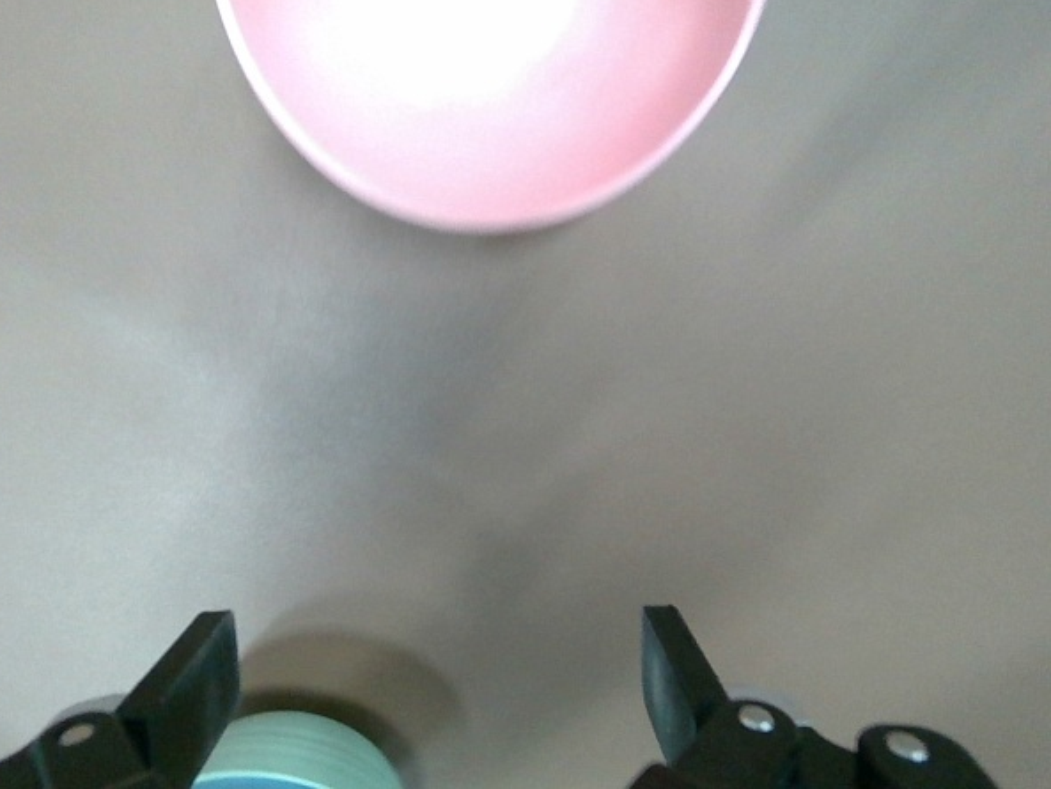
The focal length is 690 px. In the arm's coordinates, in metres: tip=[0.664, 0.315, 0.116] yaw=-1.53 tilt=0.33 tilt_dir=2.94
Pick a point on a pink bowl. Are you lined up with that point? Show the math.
Pink bowl: pixel (484, 64)
Spot straight below the gripper: (482, 386)
Offset right in the image: about 0.004 m
Offset up in the image: about 0.118 m
Image right, in the arm's axes = (cos(yaw), sin(yaw)) = (cos(-1.53), sin(-1.53)) = (0.041, -0.999)
Image up, in the arm's axes = (-sin(yaw), cos(yaw)) = (0.999, 0.041)
Move = offset right * image right + offset up * image up = 0.004 * (0.041, -0.999) + 0.118 * (0.999, 0.041) = (0.118, 0.001) m
New position = tip + move = (0.664, 0.315) + (0.118, 0.001) = (0.782, 0.316) m
Length of the move = sqrt(0.118^2 + 0.001^2) = 0.118 m
Lined up (within 0.02 m)? 0.118 >= 0.02, so no
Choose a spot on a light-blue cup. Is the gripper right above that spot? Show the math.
Light-blue cup: pixel (288, 757)
Spot straight below the gripper: (482, 386)
Offset right in the image: about -0.087 m
Offset up in the image: about -0.170 m
Image right, in the arm's axes = (cos(yaw), sin(yaw)) = (cos(-1.53), sin(-1.53)) = (0.041, -0.999)
Image up, in the arm's axes = (-sin(yaw), cos(yaw)) = (0.999, 0.041)
Move = offset right * image right + offset up * image up = -0.087 * (0.041, -0.999) + (-0.170) * (0.999, 0.041) = (-0.173, 0.080) m
New position = tip + move = (0.664, 0.315) + (-0.173, 0.080) = (0.491, 0.395) m
Length of the move = sqrt((-0.173)^2 + 0.080^2) = 0.191 m
Lined up (within 0.02 m)? 0.191 >= 0.02, so no
